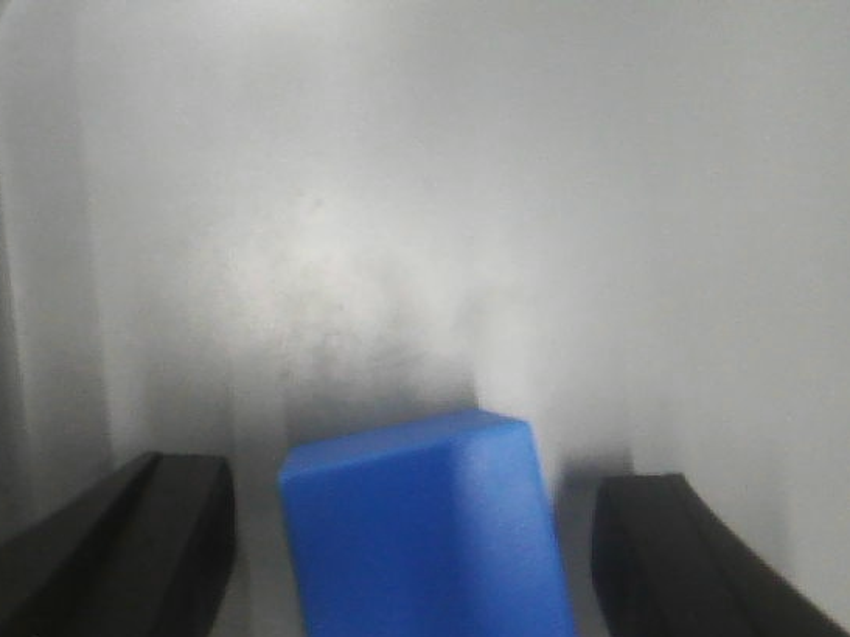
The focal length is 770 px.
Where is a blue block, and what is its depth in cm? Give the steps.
Position in the image: (429, 566)
Opposite edges: (300, 595), (555, 540)
Size in the image = √((555 - 300)² + (595 - 540)²) = 261 px
Actual size ≈ 3.6 cm
Distance = focal length × actual size / size in the image = 770 × 3.6 / 261 = 10.6 cm
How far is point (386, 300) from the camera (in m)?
0.14
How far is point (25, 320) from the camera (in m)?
0.13
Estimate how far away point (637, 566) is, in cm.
9.5
